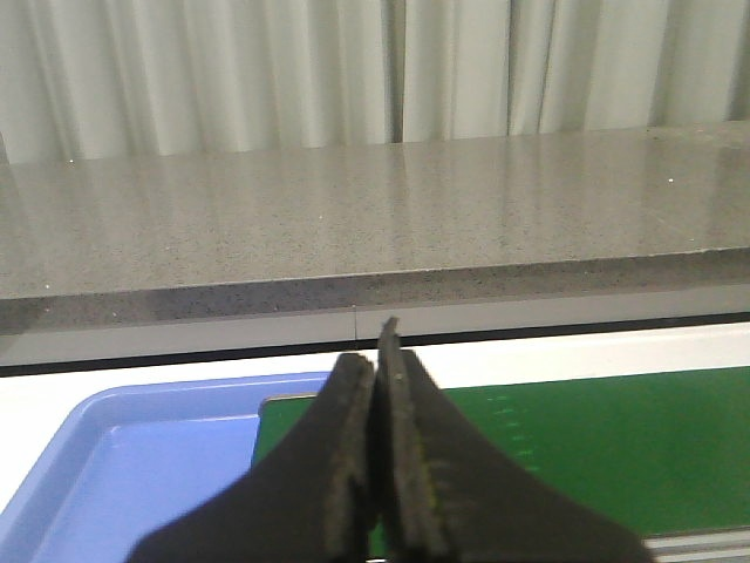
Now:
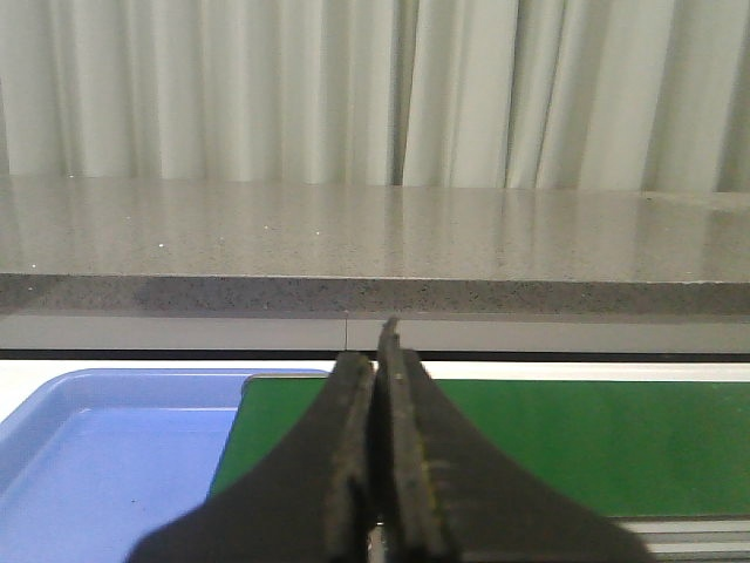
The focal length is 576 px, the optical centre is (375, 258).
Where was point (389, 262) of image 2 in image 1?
[393, 250]
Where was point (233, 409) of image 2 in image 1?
[254, 416]
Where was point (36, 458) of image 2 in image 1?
[77, 484]
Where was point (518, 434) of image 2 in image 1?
[522, 447]
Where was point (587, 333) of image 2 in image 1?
[592, 307]
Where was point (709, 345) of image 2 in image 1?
[713, 308]
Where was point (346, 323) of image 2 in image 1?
[354, 315]
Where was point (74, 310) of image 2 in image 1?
[92, 325]
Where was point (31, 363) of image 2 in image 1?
[58, 377]
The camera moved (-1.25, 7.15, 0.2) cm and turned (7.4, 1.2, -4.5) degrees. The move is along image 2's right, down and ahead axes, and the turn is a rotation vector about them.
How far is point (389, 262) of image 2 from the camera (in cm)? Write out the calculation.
Same point in image 1: (393, 250)
Lens distortion: small
With the camera's turn undone = (393, 250) rotated by (-7.4, -1.2, 4.5) degrees = (379, 326)
Shift in y = 326 - 262 = 64 px
Pixels from centre = 326 - 258 = 68 px
Depth = (focal length · move down - pixels from centre · move ahead) / shift = (576 · 7.15 - 68 · 0.2) / 64 = (4118.4 - 13.6) / 64 = 4104.8 / 64 = 64.1 cm
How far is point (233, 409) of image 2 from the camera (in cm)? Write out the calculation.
Same point in image 1: (254, 416)
Lens distortion: small
With the camera's turn undone = (254, 416) rotated by (-7.4, -1.2, 4.5) degrees = (220, 489)
Shift in y = 489 - 409 = 80 px
Pixels from centre = 489 - 258 = 231 px
Depth = (focal length · move down - pixels from centre · move ahead) / shift = (576 · 7.15 - 231 · 0.2) / 80 = (4118.4 - 46.2) / 80 = 4072.2 / 80 = 50.9 cm
